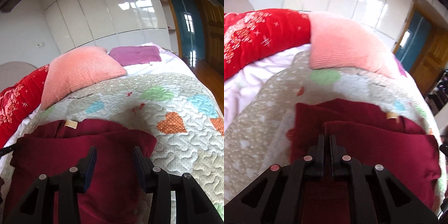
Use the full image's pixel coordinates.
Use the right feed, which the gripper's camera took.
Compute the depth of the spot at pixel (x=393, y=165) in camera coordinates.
14.6 centimetres.

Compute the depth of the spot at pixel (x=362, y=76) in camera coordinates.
34.1 centimetres.

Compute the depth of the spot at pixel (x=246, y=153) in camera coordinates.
10.8 centimetres.

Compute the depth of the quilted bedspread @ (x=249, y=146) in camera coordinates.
11.7 centimetres.

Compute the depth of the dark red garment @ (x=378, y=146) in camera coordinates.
15.4 centimetres.

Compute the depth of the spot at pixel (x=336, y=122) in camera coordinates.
15.1 centimetres.

